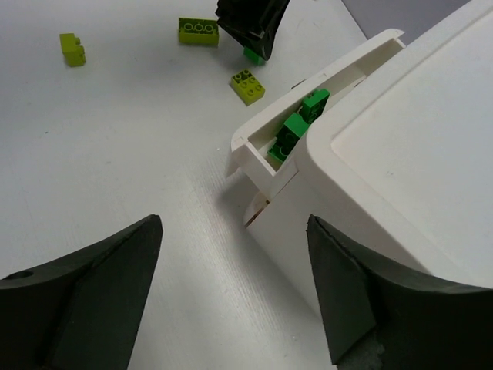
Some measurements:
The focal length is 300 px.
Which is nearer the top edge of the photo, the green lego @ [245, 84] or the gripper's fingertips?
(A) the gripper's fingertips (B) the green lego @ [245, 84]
B

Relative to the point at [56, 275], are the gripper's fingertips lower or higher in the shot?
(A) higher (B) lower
A

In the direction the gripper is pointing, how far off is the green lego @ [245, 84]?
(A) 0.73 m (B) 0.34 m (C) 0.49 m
B

